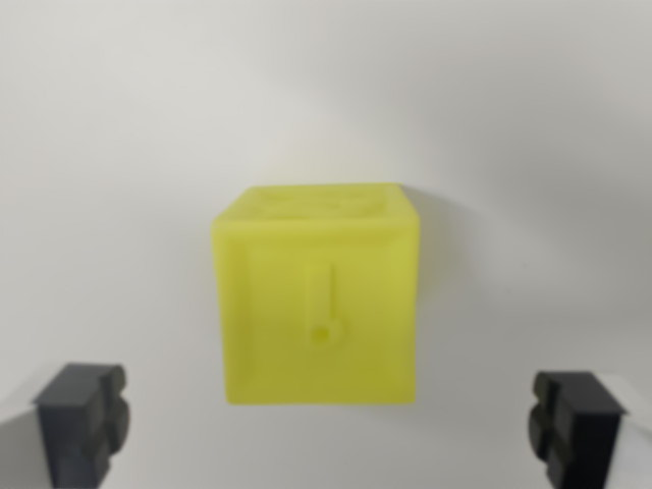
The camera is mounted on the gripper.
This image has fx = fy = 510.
> the spot at (381,210) further from lens than the spot at (558,214)
no
> which one is more distant the spot at (39,55) or the spot at (485,408)
spot at (485,408)
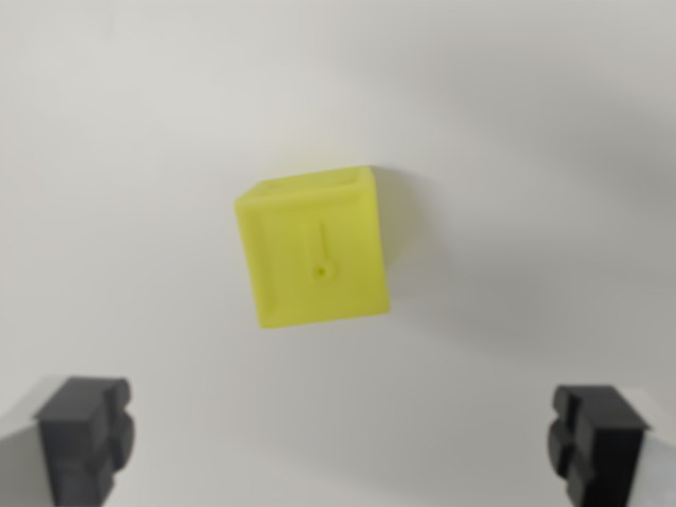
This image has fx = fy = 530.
> which one is more distant the spot at (257,490) or the spot at (233,171)
spot at (257,490)
